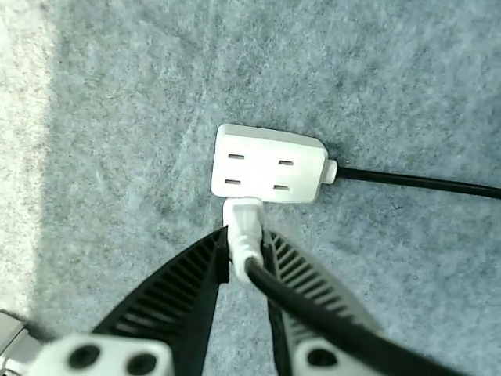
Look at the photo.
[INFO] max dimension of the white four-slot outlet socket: 6 cm.
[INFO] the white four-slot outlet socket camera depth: 15 cm.
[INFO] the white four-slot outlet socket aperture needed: 3 cm.
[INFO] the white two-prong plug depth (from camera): 13 cm.
